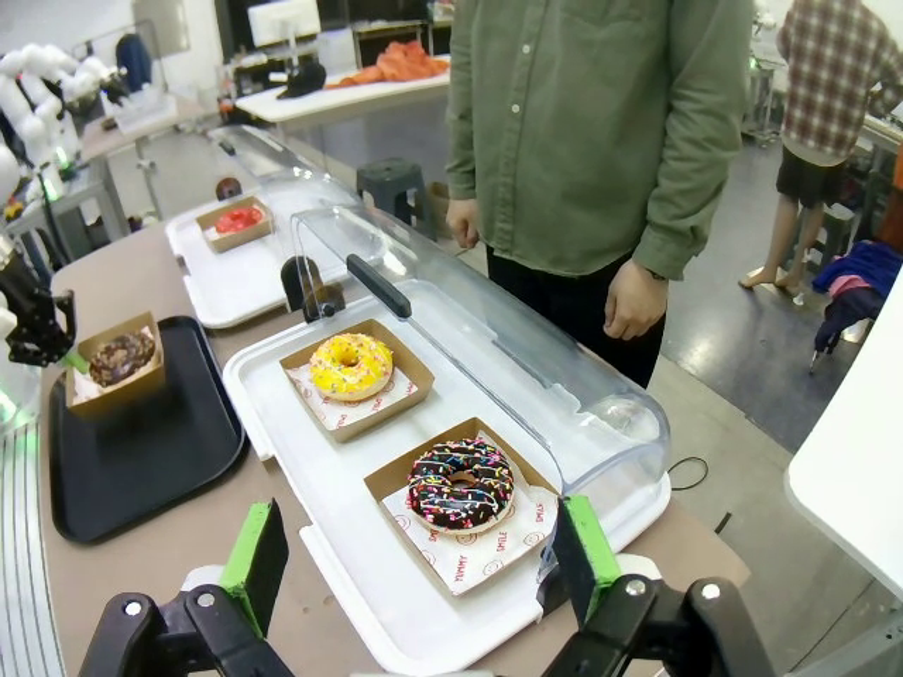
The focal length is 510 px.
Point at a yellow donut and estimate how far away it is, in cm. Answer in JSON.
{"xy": [353, 366], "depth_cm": 57.5}
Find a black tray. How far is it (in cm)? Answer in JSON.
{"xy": [123, 466], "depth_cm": 50.2}
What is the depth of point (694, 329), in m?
1.829
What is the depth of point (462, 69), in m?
0.687
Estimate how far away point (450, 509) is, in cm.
41.5
